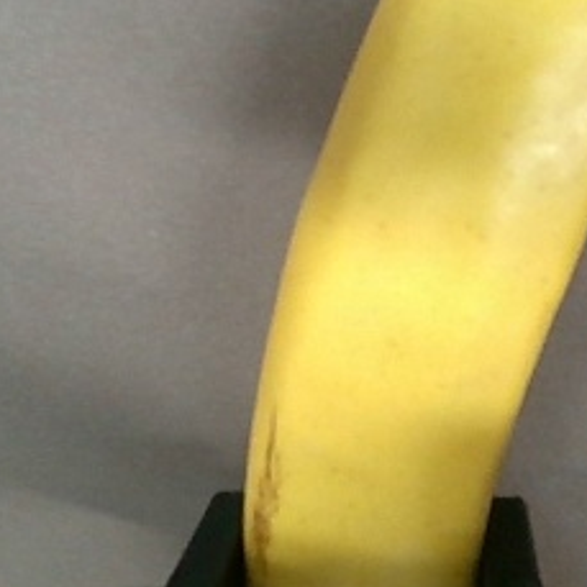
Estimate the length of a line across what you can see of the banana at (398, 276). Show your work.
Real span ≈ 3.6 cm
Endpoints: (291, 248), (552, 317)
Apparent span = √((552 - 291)² + (317 - 248)²) = 270 px
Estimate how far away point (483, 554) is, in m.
0.144
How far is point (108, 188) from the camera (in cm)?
15.8
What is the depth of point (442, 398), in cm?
12.8
